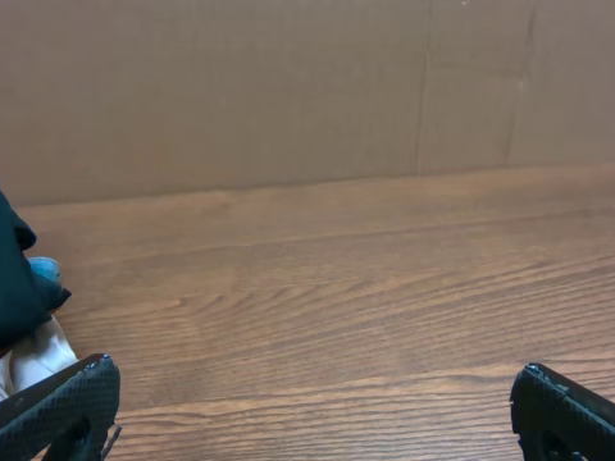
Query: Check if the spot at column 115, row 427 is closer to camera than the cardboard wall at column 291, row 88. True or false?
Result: True
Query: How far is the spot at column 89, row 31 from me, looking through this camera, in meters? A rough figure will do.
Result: 0.51 meters
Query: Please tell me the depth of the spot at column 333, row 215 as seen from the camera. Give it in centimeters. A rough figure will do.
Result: 53 centimeters
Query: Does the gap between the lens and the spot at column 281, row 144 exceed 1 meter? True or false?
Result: False
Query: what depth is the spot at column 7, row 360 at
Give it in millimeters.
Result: 273 millimeters
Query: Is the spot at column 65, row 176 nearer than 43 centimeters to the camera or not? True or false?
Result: False
